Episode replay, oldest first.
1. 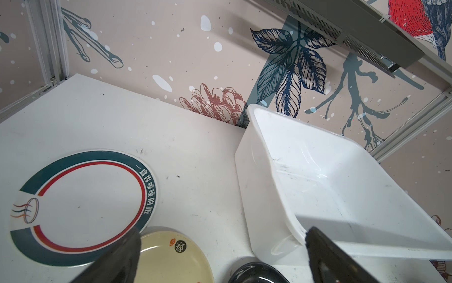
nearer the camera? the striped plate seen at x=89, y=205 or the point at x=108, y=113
striped plate seen at x=89, y=205
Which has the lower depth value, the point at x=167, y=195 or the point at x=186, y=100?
point at x=167, y=195
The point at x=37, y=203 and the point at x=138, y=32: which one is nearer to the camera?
point at x=37, y=203
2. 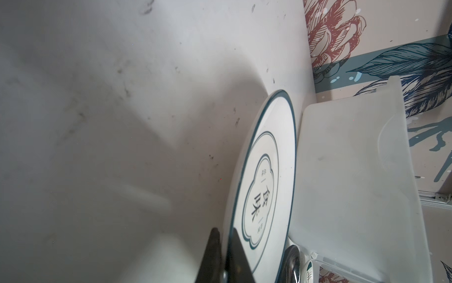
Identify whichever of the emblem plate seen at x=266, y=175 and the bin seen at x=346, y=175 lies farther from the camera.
bin
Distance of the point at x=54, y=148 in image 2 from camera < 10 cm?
yep
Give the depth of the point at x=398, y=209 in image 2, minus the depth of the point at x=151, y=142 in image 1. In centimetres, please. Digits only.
-20.7
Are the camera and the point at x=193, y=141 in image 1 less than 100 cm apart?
yep
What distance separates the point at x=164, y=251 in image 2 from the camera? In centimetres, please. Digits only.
9.4
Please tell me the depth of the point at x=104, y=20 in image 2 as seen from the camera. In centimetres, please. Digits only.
6.7
